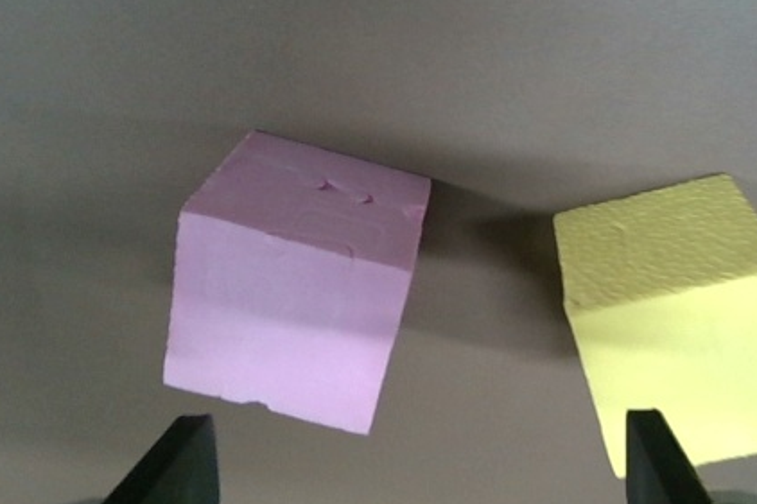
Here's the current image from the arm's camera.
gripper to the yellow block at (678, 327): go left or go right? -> right
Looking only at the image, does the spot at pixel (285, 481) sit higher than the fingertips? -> no
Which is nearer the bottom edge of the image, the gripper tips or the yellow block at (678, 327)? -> the gripper tips
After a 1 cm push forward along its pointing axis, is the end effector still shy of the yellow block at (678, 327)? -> yes
